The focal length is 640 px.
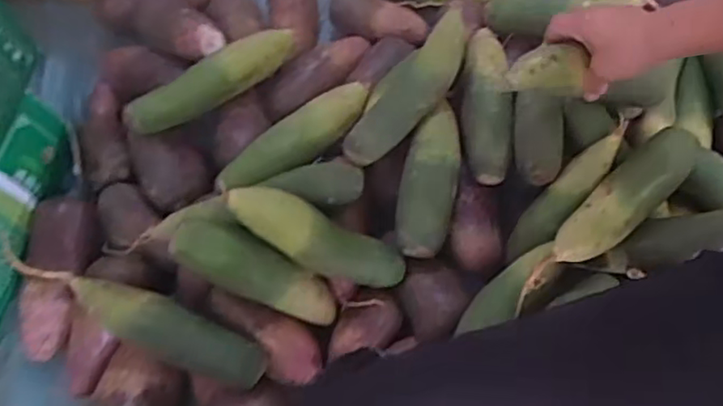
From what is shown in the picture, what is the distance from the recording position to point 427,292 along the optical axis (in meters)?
0.663

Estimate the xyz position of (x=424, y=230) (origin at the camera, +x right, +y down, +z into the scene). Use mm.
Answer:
(67, 29, 663)

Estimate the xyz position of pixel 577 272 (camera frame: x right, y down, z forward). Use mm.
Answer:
(232, 75, 668)

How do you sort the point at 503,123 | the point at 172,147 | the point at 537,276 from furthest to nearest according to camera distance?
the point at 172,147 → the point at 503,123 → the point at 537,276

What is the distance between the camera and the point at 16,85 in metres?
0.716

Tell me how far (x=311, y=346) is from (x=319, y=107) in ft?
0.860

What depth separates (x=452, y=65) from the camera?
73.0 centimetres

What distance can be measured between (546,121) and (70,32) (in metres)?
0.699

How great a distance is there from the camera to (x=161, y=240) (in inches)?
28.70

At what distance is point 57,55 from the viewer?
92.7 centimetres

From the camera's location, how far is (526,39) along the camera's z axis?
2.616ft

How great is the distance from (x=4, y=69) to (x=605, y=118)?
25.24 inches

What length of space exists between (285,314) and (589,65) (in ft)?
1.282

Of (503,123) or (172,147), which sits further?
(172,147)

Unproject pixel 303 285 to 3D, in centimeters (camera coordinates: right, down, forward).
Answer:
(-5.7, 8.3, 66.0)

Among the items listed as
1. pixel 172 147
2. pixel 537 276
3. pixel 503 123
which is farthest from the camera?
pixel 172 147

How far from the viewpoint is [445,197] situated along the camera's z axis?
67.1cm

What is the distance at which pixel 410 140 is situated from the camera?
70.0 cm

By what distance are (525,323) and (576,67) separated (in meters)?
0.333

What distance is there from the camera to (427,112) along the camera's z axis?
709mm

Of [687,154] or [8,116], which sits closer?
[687,154]

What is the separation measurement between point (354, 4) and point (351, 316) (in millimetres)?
430

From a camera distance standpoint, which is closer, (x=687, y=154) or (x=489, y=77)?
(x=687, y=154)
